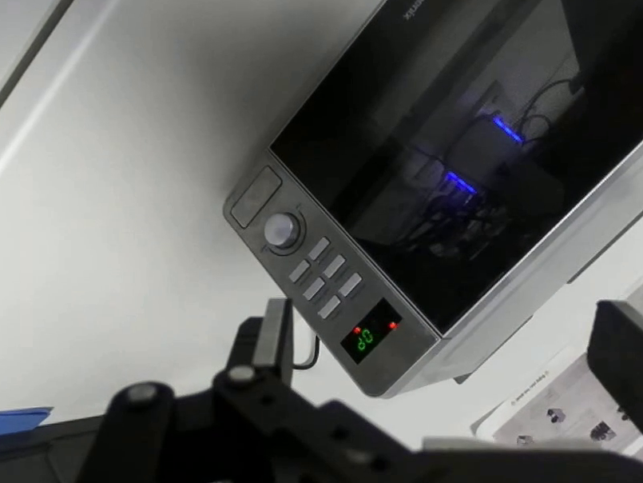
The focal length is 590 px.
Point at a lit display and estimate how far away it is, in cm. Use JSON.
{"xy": [371, 332], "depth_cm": 44.5}
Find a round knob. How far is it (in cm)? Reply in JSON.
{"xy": [281, 231], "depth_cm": 48.4}
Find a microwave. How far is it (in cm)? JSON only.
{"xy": [467, 147], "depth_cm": 44.3}
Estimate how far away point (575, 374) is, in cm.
70.6
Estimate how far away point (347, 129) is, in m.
0.485
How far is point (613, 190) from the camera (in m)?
0.427
